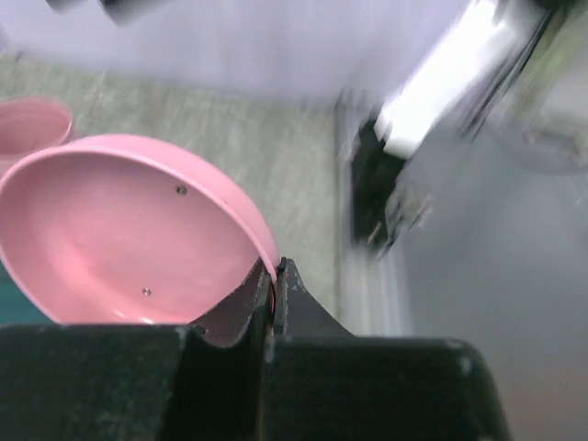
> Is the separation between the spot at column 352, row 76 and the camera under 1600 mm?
yes
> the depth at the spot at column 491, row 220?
661 mm
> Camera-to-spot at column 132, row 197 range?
149 mm
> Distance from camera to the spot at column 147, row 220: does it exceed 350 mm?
no
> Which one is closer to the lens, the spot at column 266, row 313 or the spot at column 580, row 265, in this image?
the spot at column 266, row 313
